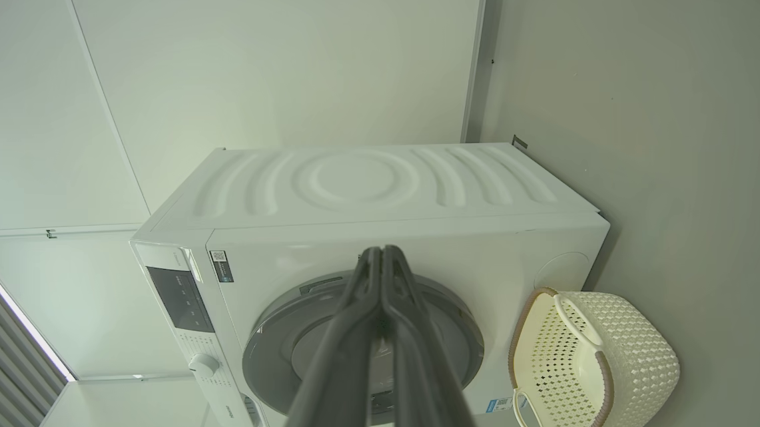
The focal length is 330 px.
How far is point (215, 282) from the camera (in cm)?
54.6
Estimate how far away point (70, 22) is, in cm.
84.4
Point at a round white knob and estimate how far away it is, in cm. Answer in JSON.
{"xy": [204, 365], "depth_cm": 64.4}
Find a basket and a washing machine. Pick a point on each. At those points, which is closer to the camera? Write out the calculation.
Basket: pixel (618, 390), depth ≈ 43.3 cm
Washing machine: pixel (248, 246), depth ≈ 51.8 cm
Compare the depths: 43.3 < 51.8
Closer to the camera: basket
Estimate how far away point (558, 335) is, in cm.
67.9
